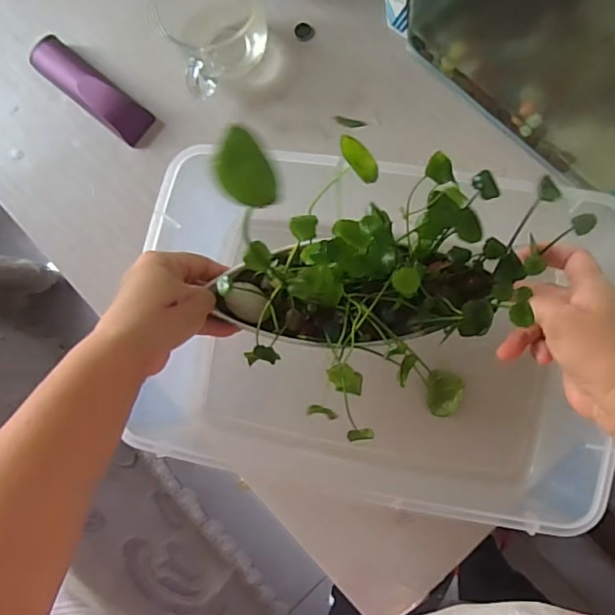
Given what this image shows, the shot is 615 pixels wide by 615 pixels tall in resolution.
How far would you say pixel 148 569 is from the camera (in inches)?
35.46

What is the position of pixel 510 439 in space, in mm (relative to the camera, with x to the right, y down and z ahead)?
(192, 125, 460)

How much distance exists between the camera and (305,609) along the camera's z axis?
120.1cm

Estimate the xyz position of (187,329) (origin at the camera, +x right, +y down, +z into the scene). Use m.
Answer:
(-0.082, 0.016, 0.353)

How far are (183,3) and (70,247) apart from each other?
0.943 feet

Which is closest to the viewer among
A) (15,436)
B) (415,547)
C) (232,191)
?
(232,191)

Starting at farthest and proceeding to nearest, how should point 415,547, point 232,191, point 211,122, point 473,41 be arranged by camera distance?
point 211,122 → point 473,41 → point 415,547 → point 232,191

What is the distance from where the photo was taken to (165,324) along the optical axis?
33.8 cm

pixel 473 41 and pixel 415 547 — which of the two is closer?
pixel 415 547

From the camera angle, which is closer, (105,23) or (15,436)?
(15,436)

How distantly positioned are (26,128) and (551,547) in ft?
4.02

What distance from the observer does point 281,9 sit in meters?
0.58

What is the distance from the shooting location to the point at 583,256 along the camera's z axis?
0.35m

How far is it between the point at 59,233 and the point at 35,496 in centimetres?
37.0

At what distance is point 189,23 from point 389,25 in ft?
0.71

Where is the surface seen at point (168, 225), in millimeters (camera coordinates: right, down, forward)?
(-116, -67, 437)

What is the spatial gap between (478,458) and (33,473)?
14.44 inches

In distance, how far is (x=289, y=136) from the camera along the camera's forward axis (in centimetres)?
57.0

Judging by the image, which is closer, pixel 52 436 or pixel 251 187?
pixel 251 187

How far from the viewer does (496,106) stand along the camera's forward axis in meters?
0.51

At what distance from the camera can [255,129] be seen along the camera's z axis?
0.57 m

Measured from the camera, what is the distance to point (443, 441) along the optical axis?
47.5 cm

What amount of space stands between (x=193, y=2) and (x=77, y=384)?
0.46m
